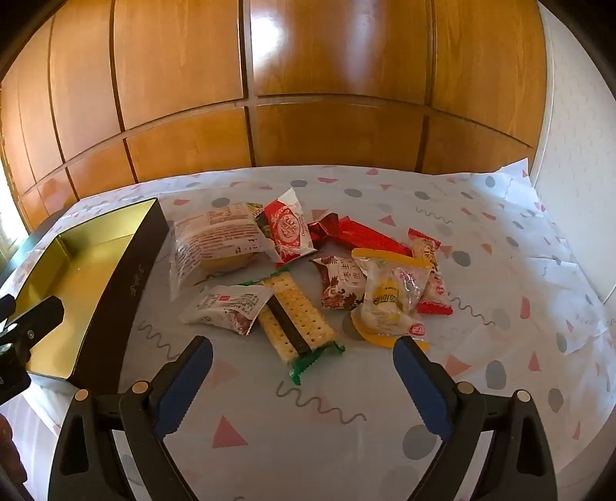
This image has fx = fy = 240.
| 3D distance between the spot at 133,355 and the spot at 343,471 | 20cm |
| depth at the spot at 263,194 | 38cm |
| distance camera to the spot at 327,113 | 42cm |
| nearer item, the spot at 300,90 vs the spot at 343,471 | the spot at 343,471 |
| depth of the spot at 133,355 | 17cm |
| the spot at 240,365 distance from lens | 17cm |
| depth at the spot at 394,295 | 19cm |
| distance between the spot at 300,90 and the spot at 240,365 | 49cm |
